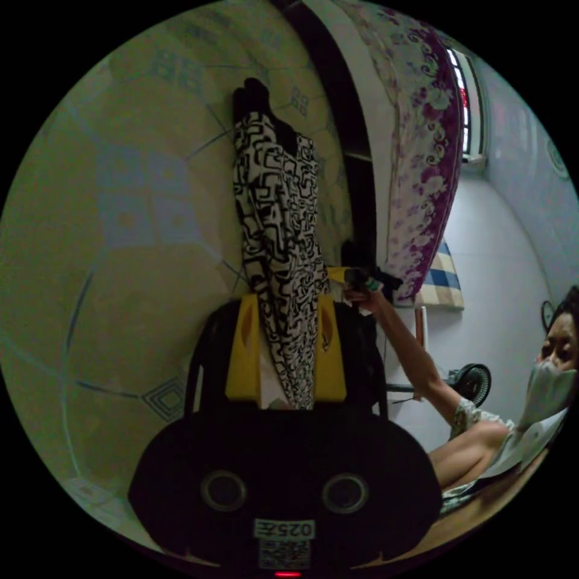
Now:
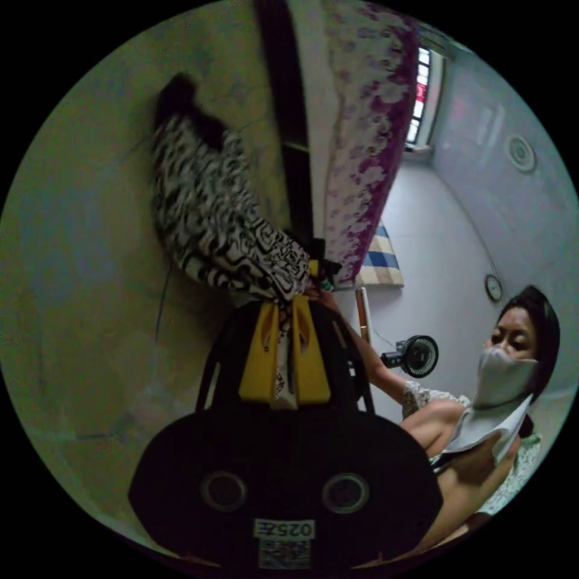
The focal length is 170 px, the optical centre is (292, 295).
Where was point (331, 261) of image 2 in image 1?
[392, 276]
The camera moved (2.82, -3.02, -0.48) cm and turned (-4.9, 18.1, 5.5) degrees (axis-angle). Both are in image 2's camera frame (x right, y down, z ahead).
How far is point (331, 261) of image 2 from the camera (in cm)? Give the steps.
Match in image 1: (392, 276)
Lens distortion: too large to triangulate
Depth by eye: about 121.8 cm
